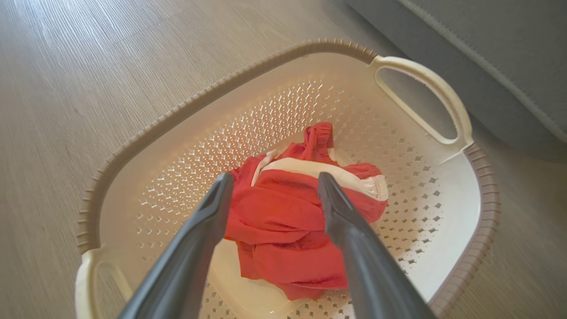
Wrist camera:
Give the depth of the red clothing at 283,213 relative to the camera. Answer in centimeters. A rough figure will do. That's 21 centimetres.
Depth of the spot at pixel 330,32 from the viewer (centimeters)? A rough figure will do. Approximately 46 centimetres.
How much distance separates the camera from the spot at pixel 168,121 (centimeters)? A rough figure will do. Estimated at 18 centimetres.
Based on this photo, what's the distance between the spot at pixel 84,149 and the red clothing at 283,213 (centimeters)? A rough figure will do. Best guess: 35 centimetres.
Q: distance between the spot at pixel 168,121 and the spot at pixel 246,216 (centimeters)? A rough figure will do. Around 11 centimetres, point to point.
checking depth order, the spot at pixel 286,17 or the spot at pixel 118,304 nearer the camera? The spot at pixel 118,304, by the look of it.
